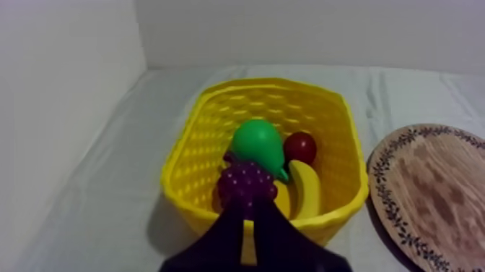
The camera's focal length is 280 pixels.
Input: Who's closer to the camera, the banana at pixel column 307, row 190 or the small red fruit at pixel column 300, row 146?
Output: The banana.
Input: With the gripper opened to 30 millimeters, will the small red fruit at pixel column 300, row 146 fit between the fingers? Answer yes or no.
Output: No.
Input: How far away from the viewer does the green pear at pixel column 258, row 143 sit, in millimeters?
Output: 365 millimeters.
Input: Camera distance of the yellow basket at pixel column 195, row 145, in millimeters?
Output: 339 millimeters.
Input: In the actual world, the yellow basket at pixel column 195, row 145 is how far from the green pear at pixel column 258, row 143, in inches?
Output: 3.3 inches.
